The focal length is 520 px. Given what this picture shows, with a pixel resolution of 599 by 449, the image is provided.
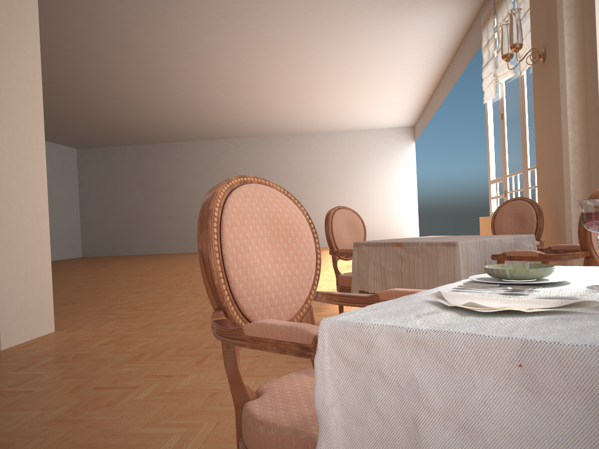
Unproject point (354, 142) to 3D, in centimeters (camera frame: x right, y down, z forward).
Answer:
(191, -304, 1793)

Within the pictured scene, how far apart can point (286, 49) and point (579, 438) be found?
9.60 m

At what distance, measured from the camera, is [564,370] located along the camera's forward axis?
1.56ft

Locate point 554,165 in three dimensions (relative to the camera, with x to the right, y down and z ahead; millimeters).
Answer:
(1800, -463, 3657)

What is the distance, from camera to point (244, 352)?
3317 mm

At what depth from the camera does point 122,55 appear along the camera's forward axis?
9.35m

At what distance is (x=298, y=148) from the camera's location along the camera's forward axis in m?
18.2

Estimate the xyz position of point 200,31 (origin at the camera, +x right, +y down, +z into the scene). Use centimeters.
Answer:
(-160, -322, 836)

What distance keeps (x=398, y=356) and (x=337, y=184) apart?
17564 mm

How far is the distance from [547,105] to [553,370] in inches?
148

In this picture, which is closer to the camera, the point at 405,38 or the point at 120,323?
the point at 120,323

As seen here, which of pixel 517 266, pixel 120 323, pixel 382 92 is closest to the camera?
pixel 517 266

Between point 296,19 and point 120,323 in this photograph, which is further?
point 296,19

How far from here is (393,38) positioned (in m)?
9.12

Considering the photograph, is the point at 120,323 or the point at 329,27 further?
the point at 329,27

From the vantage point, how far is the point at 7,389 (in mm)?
2747

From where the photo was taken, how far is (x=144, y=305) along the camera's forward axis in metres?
5.69

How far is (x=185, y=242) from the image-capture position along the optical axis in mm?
18692

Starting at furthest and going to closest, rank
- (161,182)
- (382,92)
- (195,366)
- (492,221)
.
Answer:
(161,182), (382,92), (492,221), (195,366)

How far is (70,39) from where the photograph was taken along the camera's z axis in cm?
845

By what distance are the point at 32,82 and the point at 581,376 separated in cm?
467

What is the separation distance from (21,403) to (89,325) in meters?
2.14

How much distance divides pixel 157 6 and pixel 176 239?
1213cm
